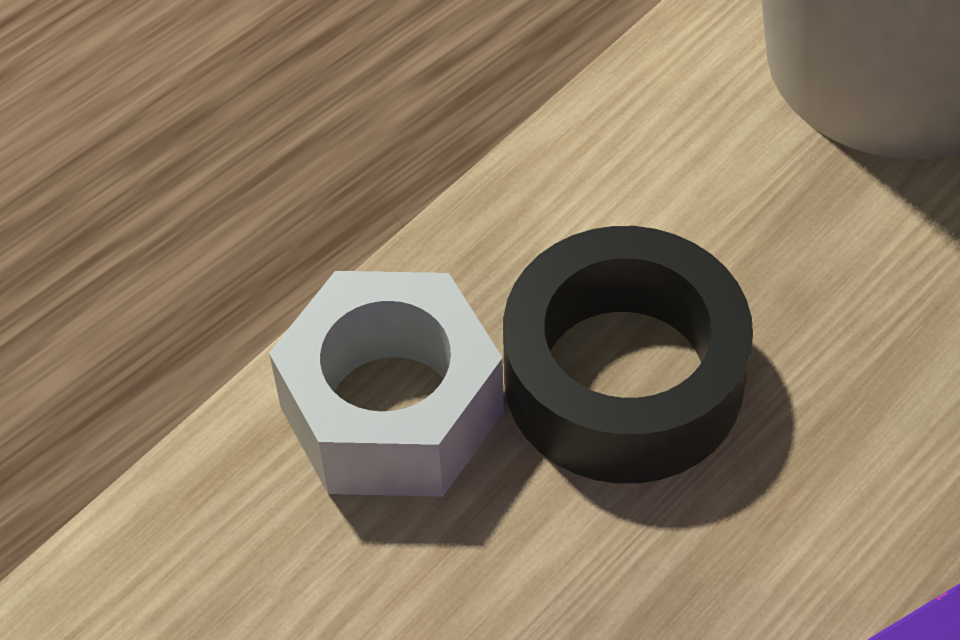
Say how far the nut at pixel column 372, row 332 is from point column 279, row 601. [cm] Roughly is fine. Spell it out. Six centimetres
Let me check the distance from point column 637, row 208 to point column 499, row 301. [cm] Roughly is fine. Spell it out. Four centimetres
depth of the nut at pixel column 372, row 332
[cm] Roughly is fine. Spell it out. Thirty-eight centimetres
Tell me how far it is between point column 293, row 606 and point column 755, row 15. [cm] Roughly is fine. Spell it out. Seventeen centimetres
